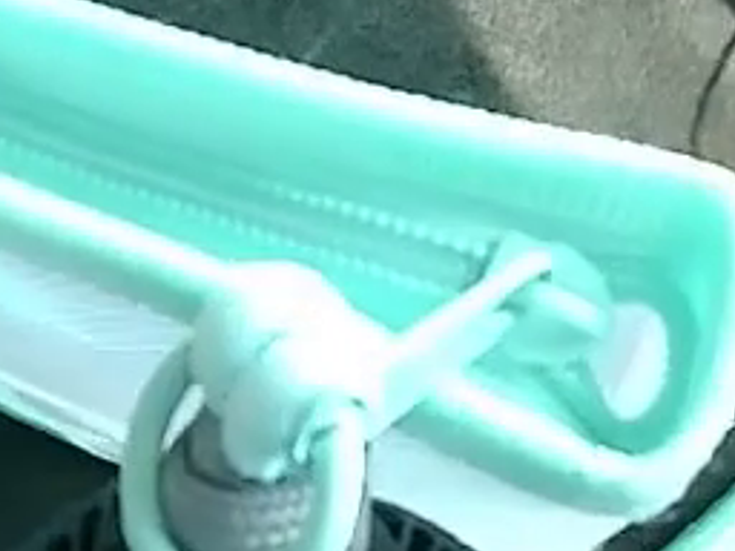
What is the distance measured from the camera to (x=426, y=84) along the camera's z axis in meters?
0.38

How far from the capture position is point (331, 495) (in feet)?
0.36

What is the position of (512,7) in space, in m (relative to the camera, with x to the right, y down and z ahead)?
(0.043, -0.080, 0.395)

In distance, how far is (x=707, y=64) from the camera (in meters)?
0.41

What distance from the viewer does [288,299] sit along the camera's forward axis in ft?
0.34

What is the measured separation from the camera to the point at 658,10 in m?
0.41

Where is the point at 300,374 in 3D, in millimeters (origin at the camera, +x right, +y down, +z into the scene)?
(-5, 8, 103)

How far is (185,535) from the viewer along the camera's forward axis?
110 mm

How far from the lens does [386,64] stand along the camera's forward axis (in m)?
0.38

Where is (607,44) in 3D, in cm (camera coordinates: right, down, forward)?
(7.2, -7.0, 40.2)

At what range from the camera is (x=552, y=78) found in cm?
39.3

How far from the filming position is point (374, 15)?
0.38m
